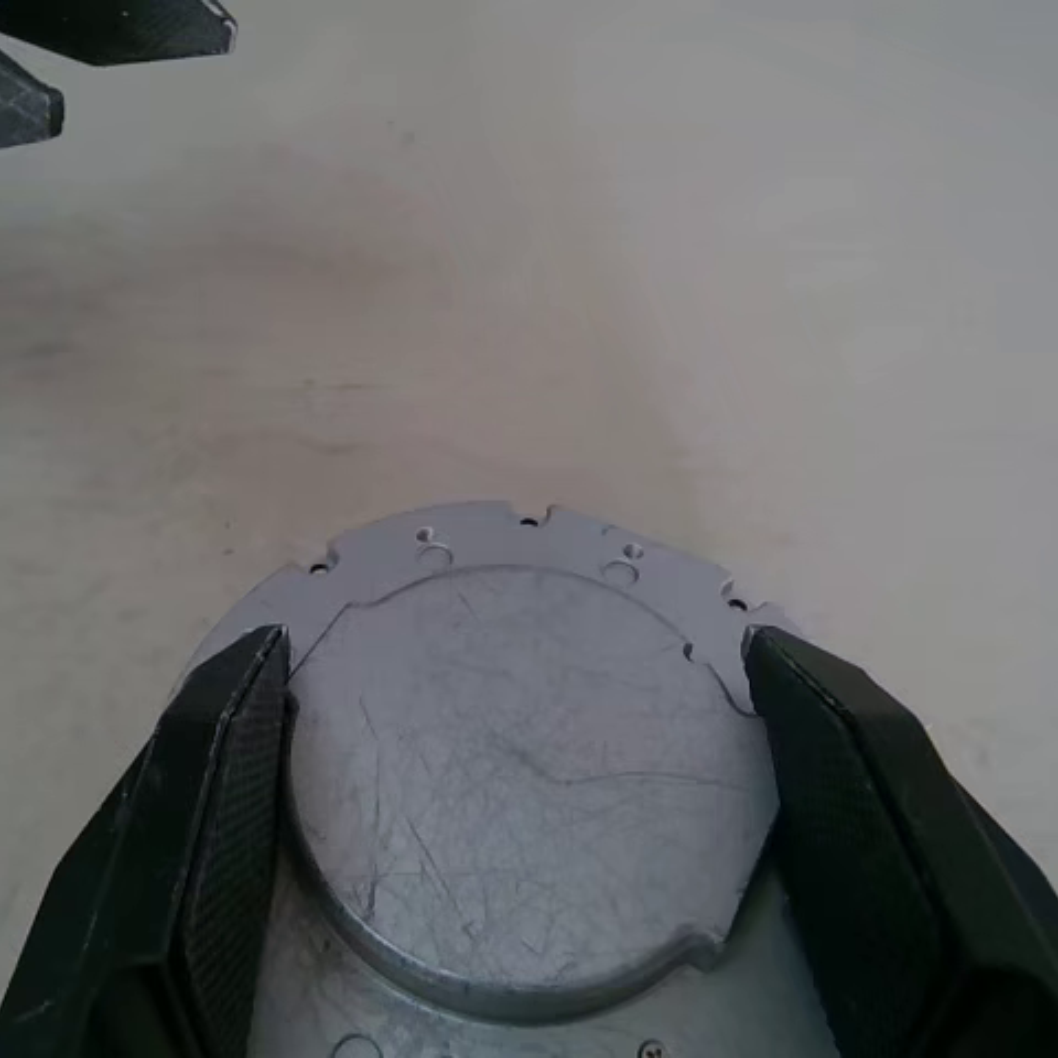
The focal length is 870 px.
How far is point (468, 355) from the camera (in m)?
0.17
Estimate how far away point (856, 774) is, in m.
0.08
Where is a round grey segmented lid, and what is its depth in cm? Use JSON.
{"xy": [532, 787], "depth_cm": 9.3}
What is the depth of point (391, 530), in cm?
11.8
